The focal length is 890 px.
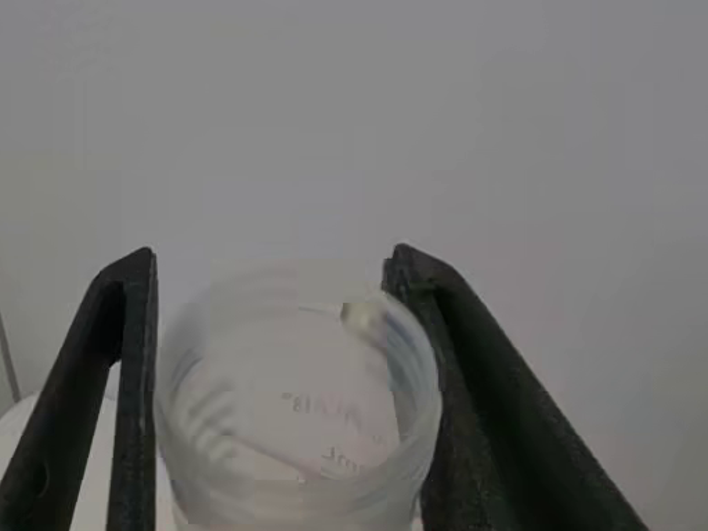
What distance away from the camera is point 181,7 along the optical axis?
233 millimetres

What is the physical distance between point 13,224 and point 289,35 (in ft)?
0.455

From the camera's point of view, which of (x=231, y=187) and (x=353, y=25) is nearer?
(x=353, y=25)

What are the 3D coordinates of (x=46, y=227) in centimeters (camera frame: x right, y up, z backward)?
(-10.9, 1.4, -30.3)

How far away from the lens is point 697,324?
0.800 ft

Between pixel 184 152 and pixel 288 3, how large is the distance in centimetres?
6.1

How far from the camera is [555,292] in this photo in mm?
252

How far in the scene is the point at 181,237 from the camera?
0.286 metres

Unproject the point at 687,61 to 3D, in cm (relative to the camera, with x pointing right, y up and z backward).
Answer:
(6.9, 4.3, -20.5)

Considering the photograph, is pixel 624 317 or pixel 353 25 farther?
pixel 624 317

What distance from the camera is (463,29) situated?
0.215 meters

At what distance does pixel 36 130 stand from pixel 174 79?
5.9cm

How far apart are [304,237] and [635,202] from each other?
0.298 ft

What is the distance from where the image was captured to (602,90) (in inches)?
8.43

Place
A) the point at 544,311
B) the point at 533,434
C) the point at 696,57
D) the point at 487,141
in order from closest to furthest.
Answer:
the point at 533,434 < the point at 696,57 < the point at 487,141 < the point at 544,311

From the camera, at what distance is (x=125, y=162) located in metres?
0.273

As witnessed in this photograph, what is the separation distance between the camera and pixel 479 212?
0.244 meters
